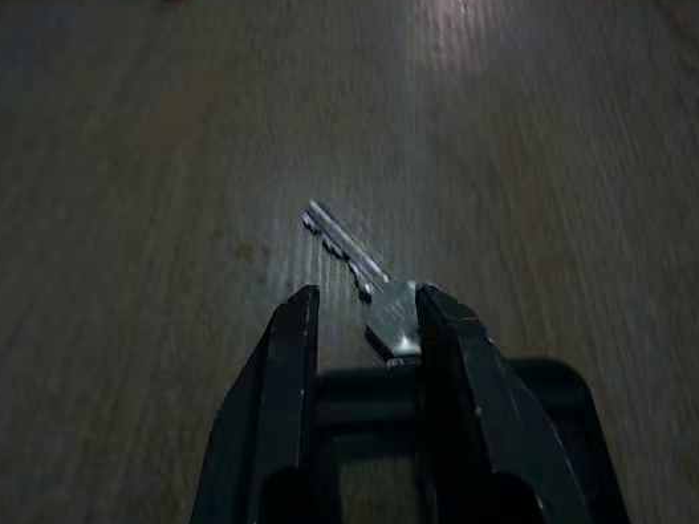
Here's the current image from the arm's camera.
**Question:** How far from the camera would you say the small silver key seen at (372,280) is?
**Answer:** 14.3 cm, roughly.

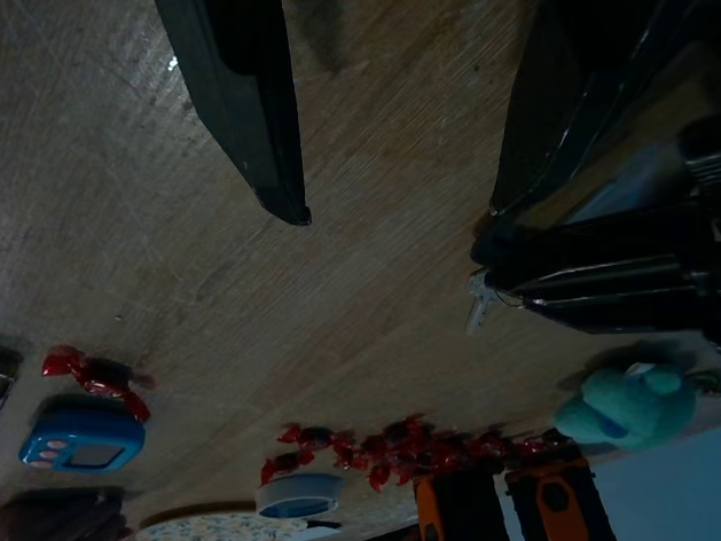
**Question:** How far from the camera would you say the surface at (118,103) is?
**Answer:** 12.0 cm, roughly.

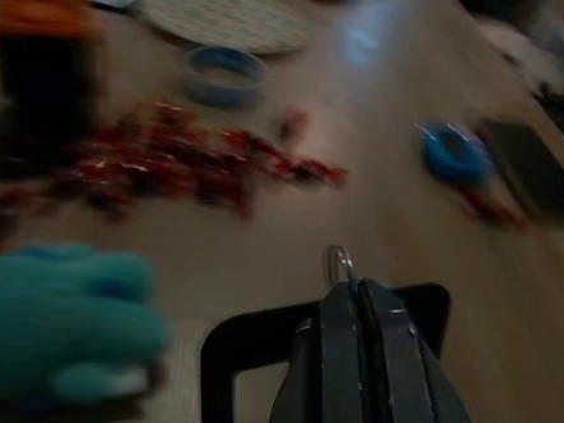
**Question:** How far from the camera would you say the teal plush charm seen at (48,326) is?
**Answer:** 23.0 cm, roughly.

